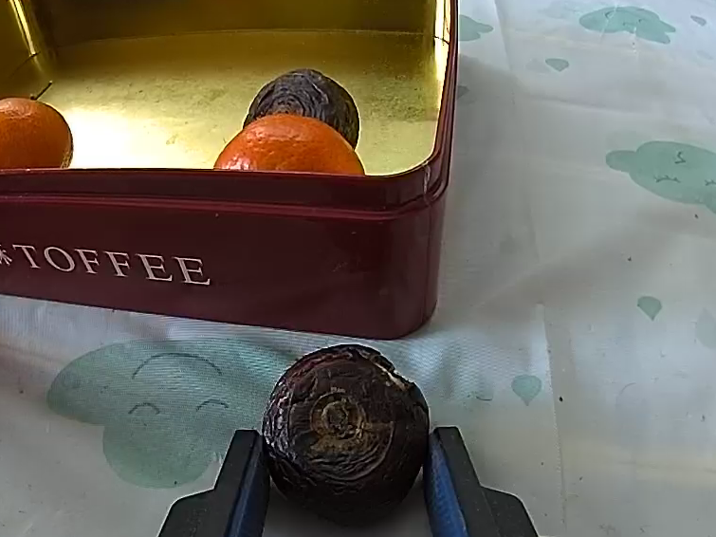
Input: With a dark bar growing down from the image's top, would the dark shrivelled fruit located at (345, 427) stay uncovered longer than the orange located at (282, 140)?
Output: yes
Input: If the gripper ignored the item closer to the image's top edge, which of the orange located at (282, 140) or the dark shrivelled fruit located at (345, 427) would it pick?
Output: the dark shrivelled fruit
